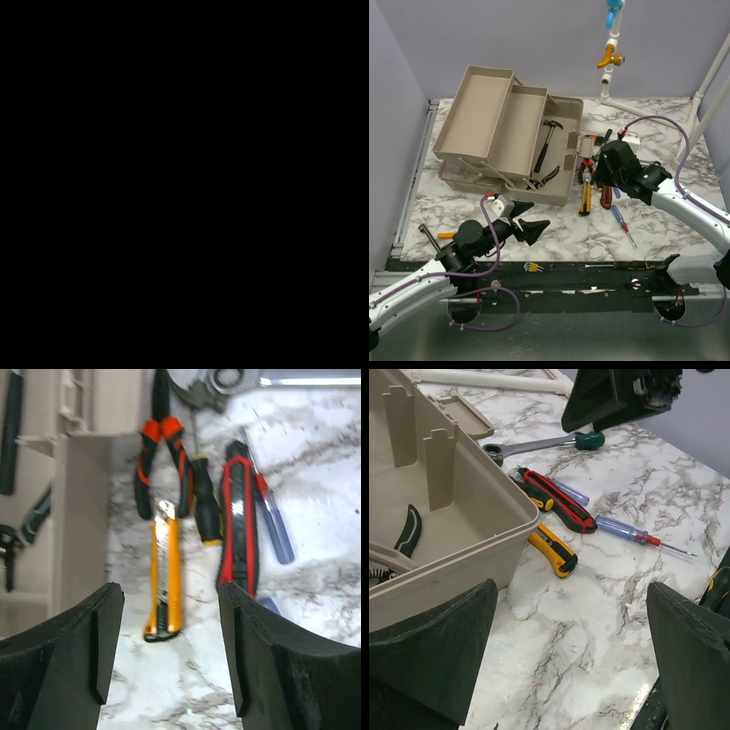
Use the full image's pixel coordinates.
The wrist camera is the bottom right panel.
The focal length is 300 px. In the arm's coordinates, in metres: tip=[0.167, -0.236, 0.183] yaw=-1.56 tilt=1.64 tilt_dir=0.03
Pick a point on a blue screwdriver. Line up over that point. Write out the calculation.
Blue screwdriver: at (637, 531)
Spot straight below the gripper: (531, 698)
Gap right in the picture ≈ 0.127 m
Gap up in the picture ≈ 0.243 m
Picture right, in the arm's axes = (cos(yaw), sin(yaw)) = (cos(-1.56), sin(-1.56)) = (0.011, -1.000)
Picture up, in the arm's axes = (-sin(yaw), cos(yaw)) = (1.000, 0.011)
Move = gap right · picture right + gap up · picture up = 0.127 · (0.011, -1.000) + 0.243 · (1.000, 0.011) = (0.244, -0.124) m
Target = tip + move = (0.167, -0.236) + (0.244, -0.124) = (0.411, -0.360) m
Distance to move = √(0.244² + (-0.124)²) = 0.274 m
Lined up before moving (within 0.02 m)? 0.274 ≥ 0.02, so no
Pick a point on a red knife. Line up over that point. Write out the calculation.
Red knife: at (560, 503)
Spot straight below the gripper: (531, 698)
Gap right in the picture ≈ 0.007 m
Gap up in the picture ≈ 0.264 m
Picture right, in the arm's axes = (cos(yaw), sin(yaw)) = (cos(-1.56), sin(-1.56)) = (0.011, -1.000)
Picture up, in the arm's axes = (-sin(yaw), cos(yaw)) = (1.000, 0.011)
Move = gap right · picture right + gap up · picture up = 0.007 · (0.011, -1.000) + 0.264 · (1.000, 0.011) = (0.264, -0.004) m
Target = tip + move = (0.167, -0.236) + (0.264, -0.004) = (0.431, -0.240) m
Distance to move = √(0.264² + (-0.004)²) = 0.264 m
Lined up before moving (within 0.02 m)? 0.264 ≥ 0.02, so no
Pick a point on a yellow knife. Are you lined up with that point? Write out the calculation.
Yellow knife: at (553, 550)
Spot straight below the gripper: (531, 698)
Gap right in the picture ≈ 0.004 m
Gap up in the picture ≈ 0.171 m
Picture right, in the arm's axes = (cos(yaw), sin(yaw)) = (cos(-1.56), sin(-1.56)) = (0.011, -1.000)
Picture up, in the arm's axes = (-sin(yaw), cos(yaw)) = (1.000, 0.011)
Move = gap right · picture right + gap up · picture up = 0.004 · (0.011, -1.000) + 0.171 · (1.000, 0.011) = (0.171, -0.002) m
Target = tip + move = (0.167, -0.236) + (0.171, -0.002) = (0.338, -0.238) m
Distance to move = √(0.171² + (-0.002)²) = 0.171 m
Lined up (within 0.02 m)? 0.171 ≥ 0.02, so no
